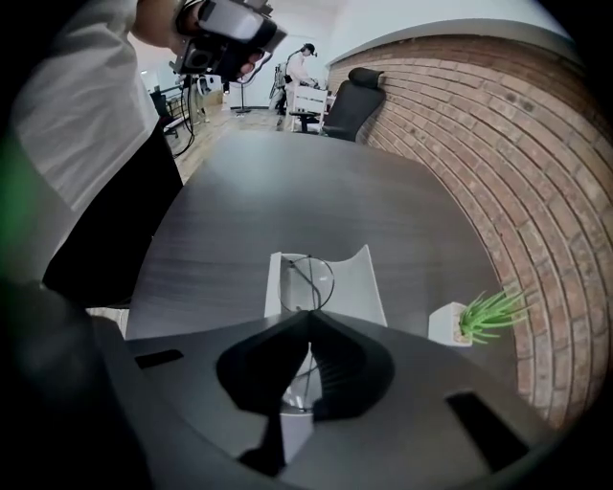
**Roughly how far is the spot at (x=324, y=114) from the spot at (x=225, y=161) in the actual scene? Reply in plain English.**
Straight-line distance, the spot at (x=324, y=114) to the spot at (x=225, y=161): 70 inches.

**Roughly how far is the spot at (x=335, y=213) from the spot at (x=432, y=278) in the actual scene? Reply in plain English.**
Straight-line distance, the spot at (x=335, y=213) to the spot at (x=432, y=278): 8 inches.

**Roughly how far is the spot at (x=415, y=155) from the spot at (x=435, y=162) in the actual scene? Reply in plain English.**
Straight-line distance, the spot at (x=415, y=155) to the spot at (x=435, y=162): 6 inches.

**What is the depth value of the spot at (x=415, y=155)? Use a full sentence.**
The camera is separated from the spot at (x=415, y=155) by 23 inches.

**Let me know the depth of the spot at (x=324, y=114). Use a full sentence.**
The depth of the spot at (x=324, y=114) is 55 inches.

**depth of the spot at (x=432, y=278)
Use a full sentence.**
The distance from the camera to the spot at (x=432, y=278) is 7 inches.

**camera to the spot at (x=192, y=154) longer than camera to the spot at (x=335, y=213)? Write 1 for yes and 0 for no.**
1

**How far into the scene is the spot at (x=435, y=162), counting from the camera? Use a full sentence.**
The range from the camera to the spot at (x=435, y=162) is 18 inches.

